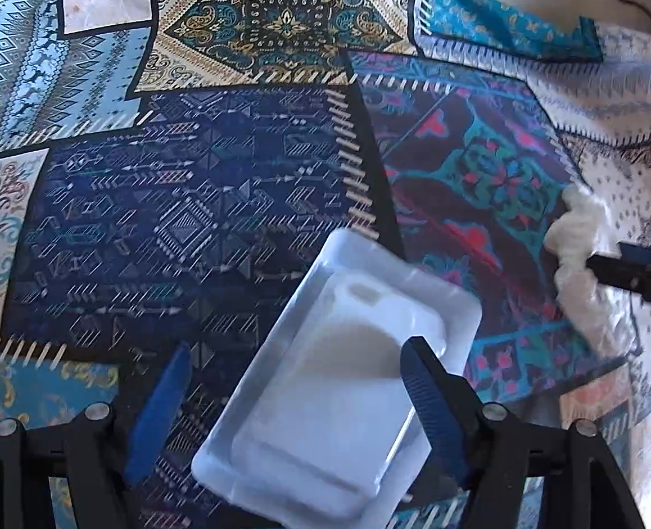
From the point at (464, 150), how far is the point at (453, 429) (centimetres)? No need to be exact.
19 centimetres.
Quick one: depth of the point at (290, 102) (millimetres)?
204 millimetres.
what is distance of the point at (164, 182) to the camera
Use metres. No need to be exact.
0.17 metres.
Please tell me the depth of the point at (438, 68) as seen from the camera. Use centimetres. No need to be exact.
25 centimetres.
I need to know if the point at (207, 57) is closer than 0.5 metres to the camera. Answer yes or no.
Yes.
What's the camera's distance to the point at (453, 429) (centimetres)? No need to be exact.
7 centimetres.
